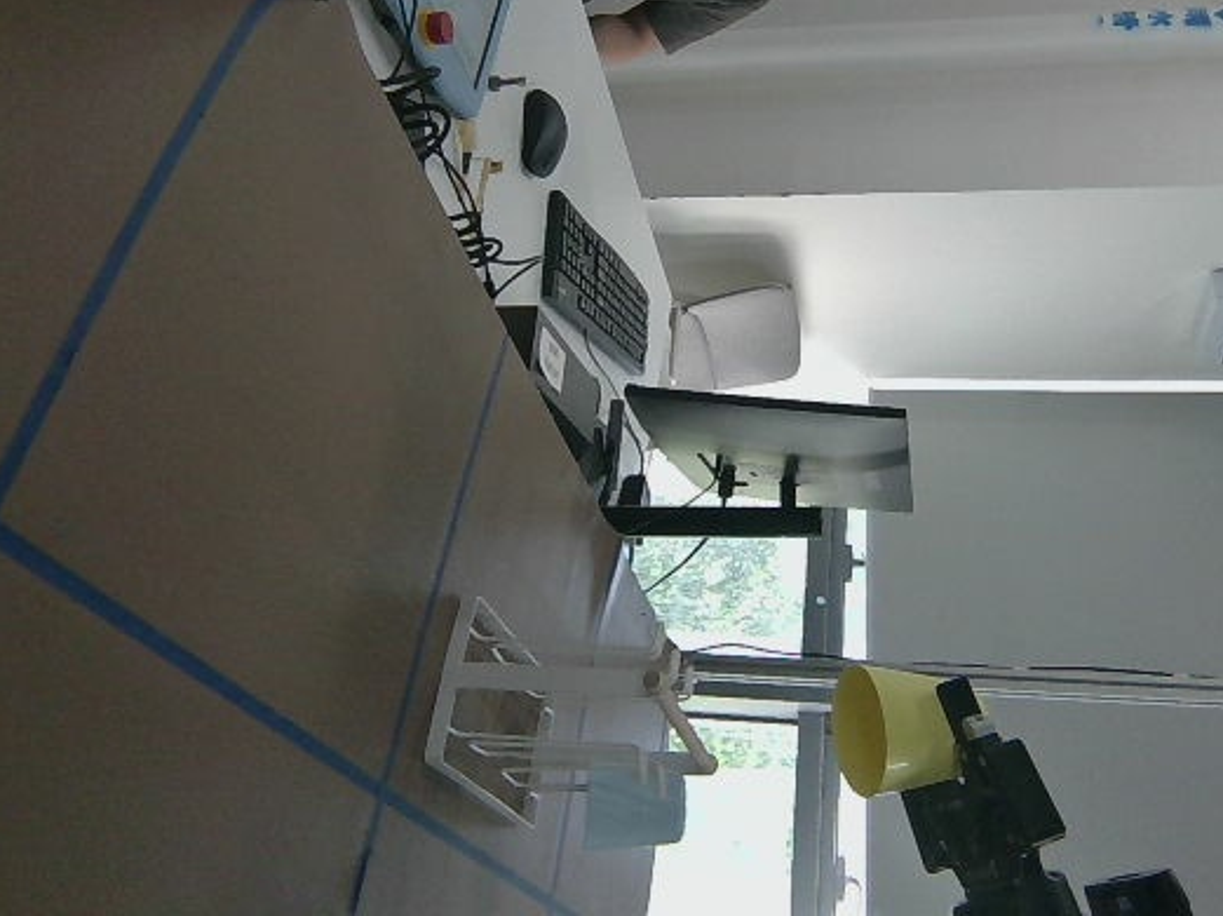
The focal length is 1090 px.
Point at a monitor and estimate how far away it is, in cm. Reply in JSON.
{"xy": [829, 456], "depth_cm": 132.6}
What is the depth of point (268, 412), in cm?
63.2
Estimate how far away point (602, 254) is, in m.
1.541
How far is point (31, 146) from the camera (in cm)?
46.4
